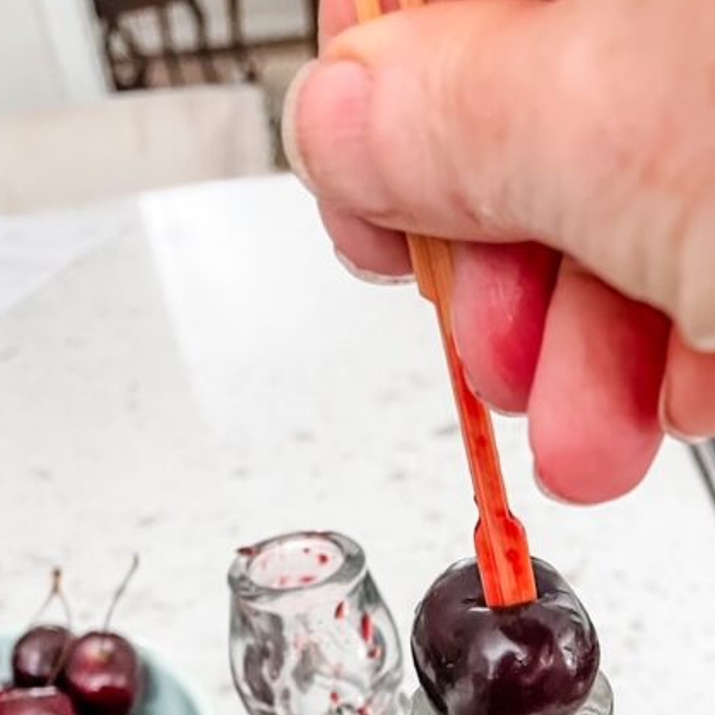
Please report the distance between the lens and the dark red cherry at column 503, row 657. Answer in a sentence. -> The photo places the dark red cherry at column 503, row 657 at a depth of 30.4 centimeters.
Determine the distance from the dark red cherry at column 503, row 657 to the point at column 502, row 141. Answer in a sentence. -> Between the dark red cherry at column 503, row 657 and the point at column 502, row 141, the distance is 6.9 centimeters.
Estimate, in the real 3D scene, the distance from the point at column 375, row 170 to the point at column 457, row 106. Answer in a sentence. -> Measured point to point, the point at column 375, row 170 and the point at column 457, row 106 are 2.1 centimeters apart.
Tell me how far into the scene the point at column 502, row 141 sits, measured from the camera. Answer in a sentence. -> The distance from the camera to the point at column 502, row 141 is 27.0 centimeters.
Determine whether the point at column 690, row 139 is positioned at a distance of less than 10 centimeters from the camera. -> no
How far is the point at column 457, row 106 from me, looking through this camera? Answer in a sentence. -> From the lens, the point at column 457, row 106 is about 27.6 centimeters away.
